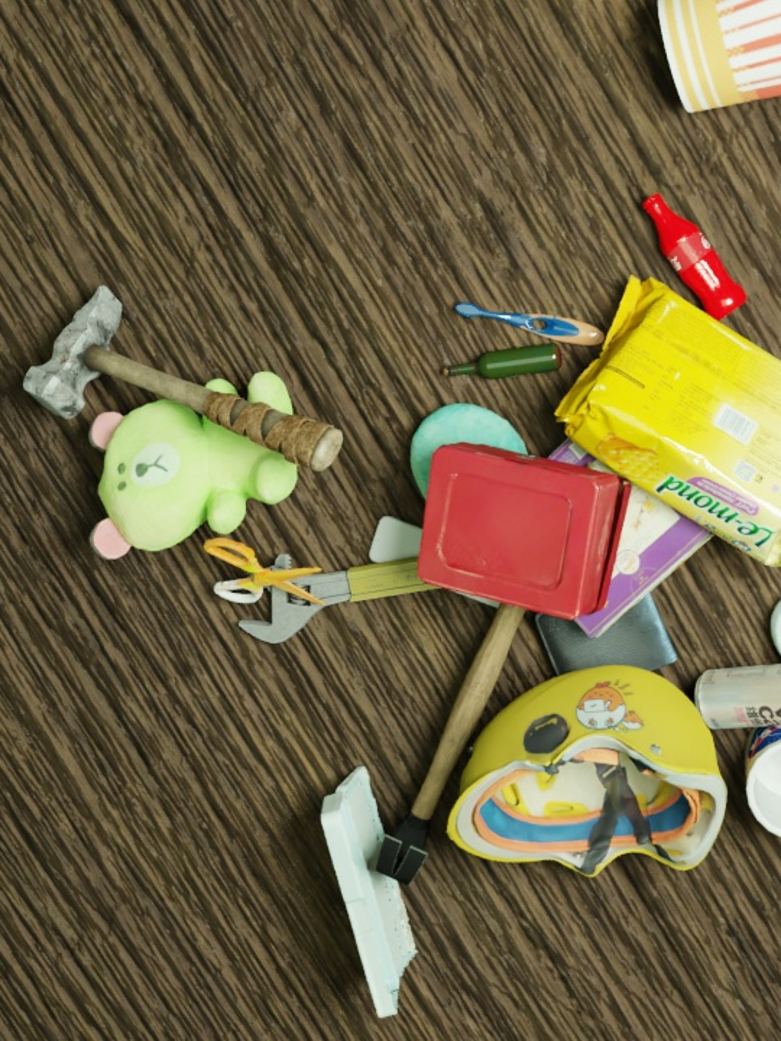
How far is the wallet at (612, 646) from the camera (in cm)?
120.9
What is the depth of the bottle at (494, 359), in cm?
117.7
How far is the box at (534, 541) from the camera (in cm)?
112.2
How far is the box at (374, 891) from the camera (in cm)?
122.6
